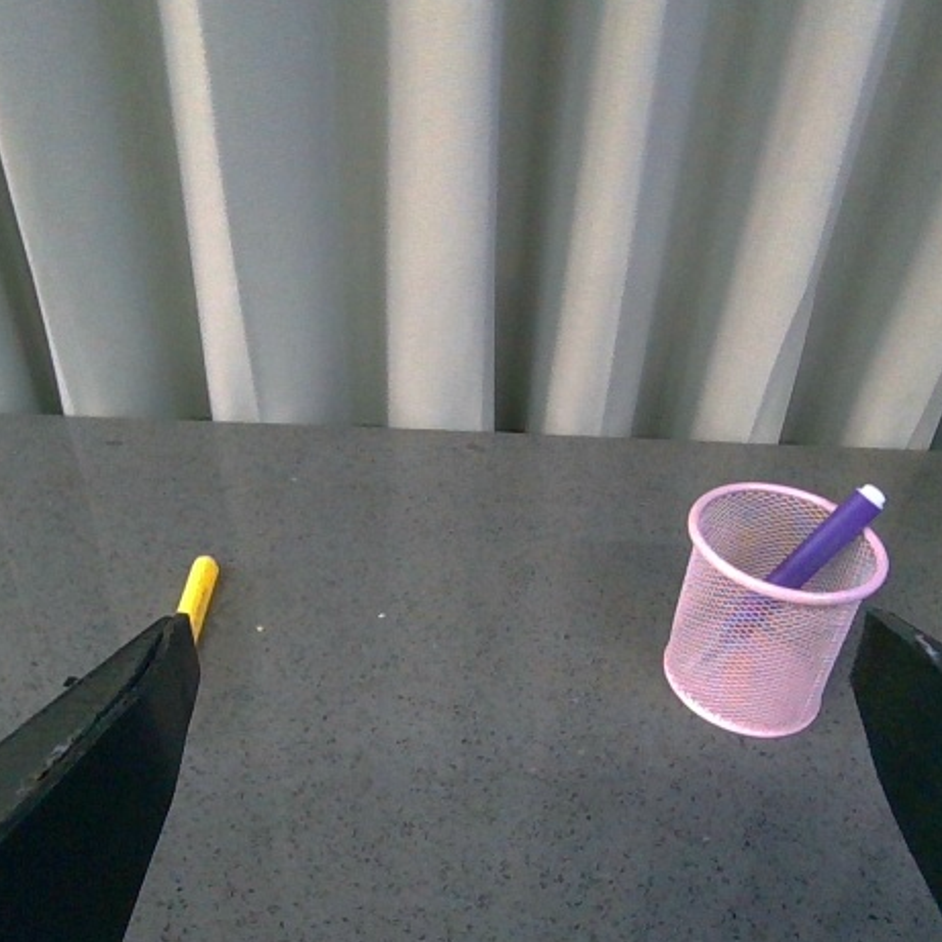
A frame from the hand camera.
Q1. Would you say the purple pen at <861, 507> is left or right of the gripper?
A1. right

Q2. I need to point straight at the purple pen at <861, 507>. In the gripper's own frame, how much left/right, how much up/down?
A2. right 18.9 centimeters and down 13.5 centimeters

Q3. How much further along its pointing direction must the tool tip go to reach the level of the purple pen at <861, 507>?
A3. approximately 24.4 centimeters

